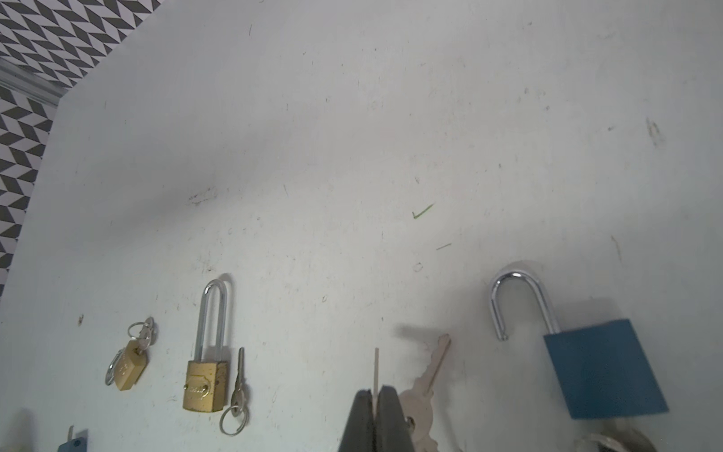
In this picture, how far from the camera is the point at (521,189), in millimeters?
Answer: Depth: 121mm.
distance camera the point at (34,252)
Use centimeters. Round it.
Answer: It's 47cm away.
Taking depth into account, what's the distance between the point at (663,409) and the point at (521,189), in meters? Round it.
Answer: About 0.08m apart.
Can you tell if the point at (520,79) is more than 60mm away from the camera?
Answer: yes
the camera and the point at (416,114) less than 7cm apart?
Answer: no
